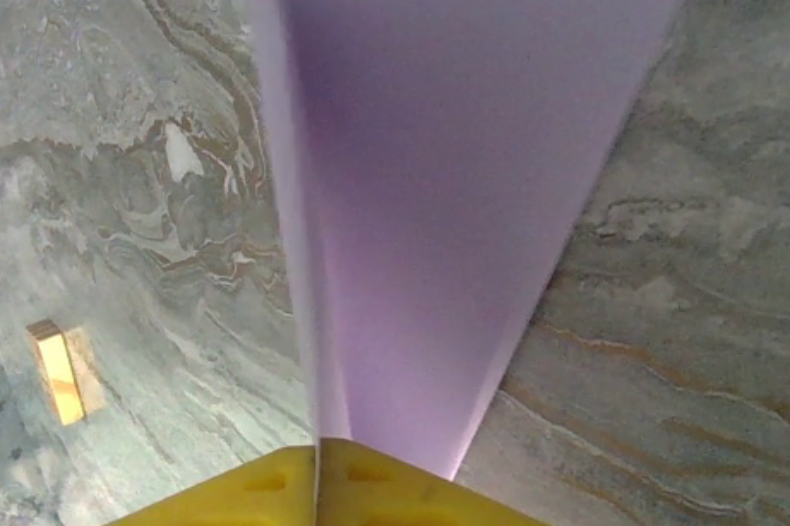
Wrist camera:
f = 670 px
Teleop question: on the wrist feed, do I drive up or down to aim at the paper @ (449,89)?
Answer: Up.
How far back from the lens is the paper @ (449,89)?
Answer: 10.9 centimetres.
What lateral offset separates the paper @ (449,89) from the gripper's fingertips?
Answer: Right 2.2 centimetres.
